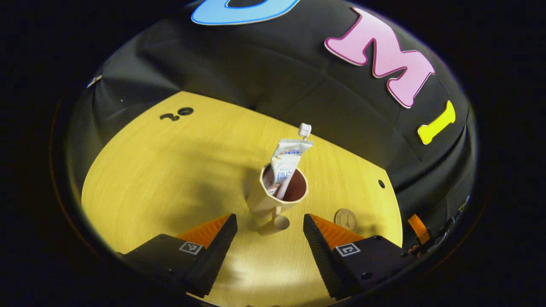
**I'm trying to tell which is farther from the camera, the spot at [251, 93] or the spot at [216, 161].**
spot at [251, 93]

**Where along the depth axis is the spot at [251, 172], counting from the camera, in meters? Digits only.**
0.290

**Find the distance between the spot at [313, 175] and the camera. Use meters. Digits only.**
0.351

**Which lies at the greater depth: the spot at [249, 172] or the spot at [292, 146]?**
spot at [249, 172]

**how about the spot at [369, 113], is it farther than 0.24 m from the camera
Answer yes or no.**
Yes.

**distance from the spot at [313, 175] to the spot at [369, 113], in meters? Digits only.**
0.291

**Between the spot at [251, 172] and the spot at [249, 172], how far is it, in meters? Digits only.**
0.004

